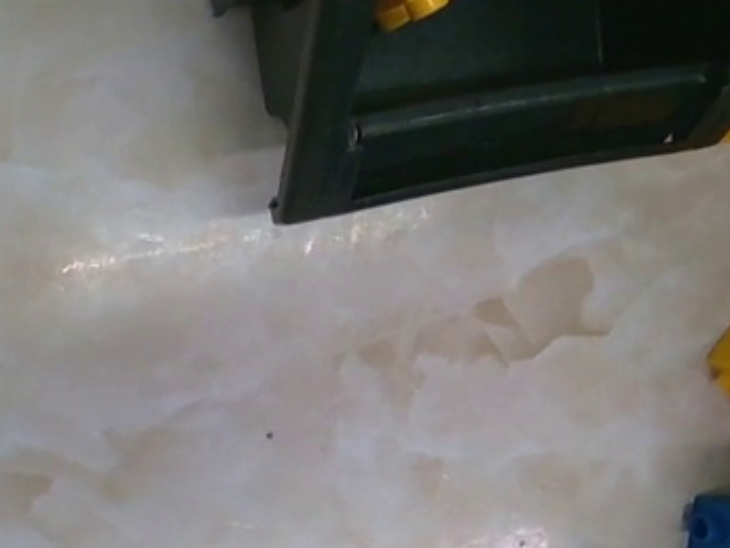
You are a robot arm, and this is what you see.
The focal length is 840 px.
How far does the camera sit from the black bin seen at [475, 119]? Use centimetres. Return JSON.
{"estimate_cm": 18.3}
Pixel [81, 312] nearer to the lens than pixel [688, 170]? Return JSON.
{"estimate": true}
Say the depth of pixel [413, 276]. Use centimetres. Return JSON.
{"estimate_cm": 22.9}
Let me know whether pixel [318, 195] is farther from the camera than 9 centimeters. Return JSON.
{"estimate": true}
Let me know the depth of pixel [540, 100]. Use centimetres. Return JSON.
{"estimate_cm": 18.8}
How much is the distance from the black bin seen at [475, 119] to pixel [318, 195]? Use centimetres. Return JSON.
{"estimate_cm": 3.8}
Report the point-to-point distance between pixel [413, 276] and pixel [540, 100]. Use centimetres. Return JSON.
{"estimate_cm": 6.2}
